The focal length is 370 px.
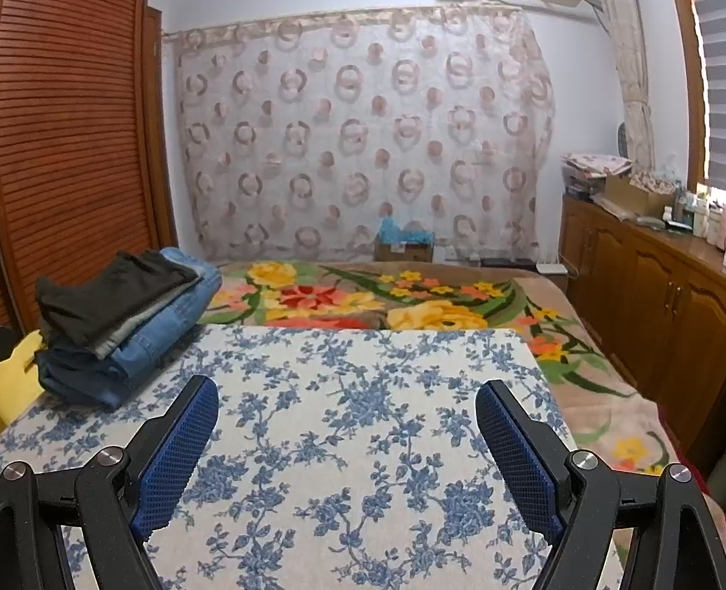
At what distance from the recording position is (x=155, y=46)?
5.452 feet

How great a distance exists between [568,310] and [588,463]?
1.27 metres

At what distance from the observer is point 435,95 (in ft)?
6.07

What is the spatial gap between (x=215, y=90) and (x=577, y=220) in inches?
89.68

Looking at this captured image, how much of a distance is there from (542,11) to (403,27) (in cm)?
87.7

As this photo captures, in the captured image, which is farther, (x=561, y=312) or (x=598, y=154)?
(x=598, y=154)

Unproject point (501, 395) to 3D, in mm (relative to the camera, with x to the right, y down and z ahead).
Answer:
(40, 29, 101)

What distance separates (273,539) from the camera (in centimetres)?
24.8

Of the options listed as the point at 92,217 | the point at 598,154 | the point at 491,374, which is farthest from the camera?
the point at 598,154

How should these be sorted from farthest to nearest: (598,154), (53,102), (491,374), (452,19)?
(598,154) > (452,19) > (53,102) > (491,374)

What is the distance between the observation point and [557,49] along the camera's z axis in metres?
1.64

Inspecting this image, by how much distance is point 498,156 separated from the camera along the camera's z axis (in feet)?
6.31

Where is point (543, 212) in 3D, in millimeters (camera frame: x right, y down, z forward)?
(1105, -492, 2050)

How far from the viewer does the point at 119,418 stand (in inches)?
14.13

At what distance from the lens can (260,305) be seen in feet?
4.11

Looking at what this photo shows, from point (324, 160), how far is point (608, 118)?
181.4 centimetres

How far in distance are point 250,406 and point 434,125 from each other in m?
1.94

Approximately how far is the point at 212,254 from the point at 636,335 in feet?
8.06

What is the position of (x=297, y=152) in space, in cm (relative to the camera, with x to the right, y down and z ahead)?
(-38.2, -82.7, 204.5)

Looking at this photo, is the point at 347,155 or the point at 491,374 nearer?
the point at 491,374

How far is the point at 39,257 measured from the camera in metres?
0.72

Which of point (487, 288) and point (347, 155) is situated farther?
point (347, 155)

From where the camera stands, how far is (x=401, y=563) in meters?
0.23
